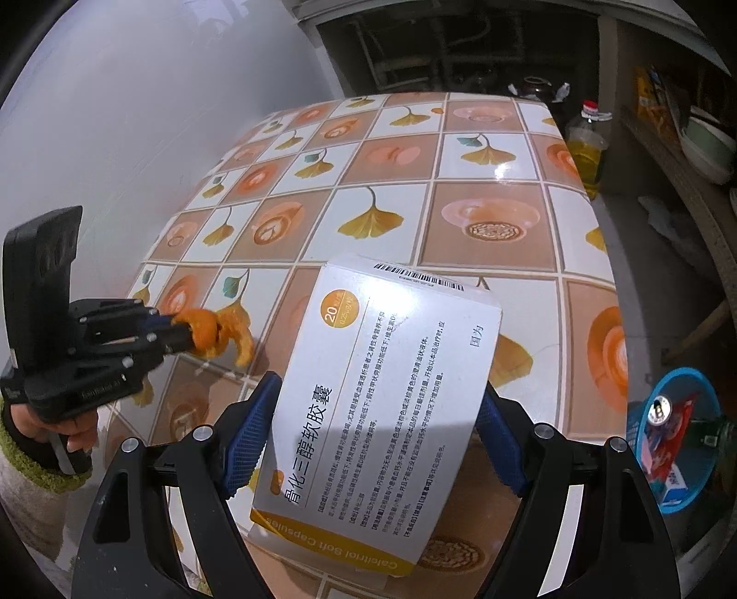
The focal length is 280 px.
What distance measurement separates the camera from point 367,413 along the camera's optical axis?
0.298ft

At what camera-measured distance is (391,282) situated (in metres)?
0.102

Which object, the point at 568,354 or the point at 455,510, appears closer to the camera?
the point at 455,510

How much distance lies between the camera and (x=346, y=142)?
31.5 cm

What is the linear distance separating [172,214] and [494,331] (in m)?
0.500

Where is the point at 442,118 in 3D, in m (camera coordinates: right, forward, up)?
(0.081, 0.288, 0.228)

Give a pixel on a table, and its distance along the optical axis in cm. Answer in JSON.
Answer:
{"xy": [502, 217], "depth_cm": 18.6}

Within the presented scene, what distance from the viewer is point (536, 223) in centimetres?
17.4

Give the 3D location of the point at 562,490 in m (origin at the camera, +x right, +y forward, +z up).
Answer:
(0.045, 0.047, -0.045)

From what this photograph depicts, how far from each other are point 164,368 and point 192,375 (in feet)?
0.162

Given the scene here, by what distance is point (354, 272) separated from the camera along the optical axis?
105 mm

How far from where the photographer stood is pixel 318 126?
0.377 meters

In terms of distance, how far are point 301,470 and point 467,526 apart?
0.082 metres

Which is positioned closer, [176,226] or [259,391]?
[259,391]

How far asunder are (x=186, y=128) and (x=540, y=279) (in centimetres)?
63.7

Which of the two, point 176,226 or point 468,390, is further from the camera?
point 176,226

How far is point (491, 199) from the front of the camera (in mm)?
198

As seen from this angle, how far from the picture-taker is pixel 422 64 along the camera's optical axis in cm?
99.9
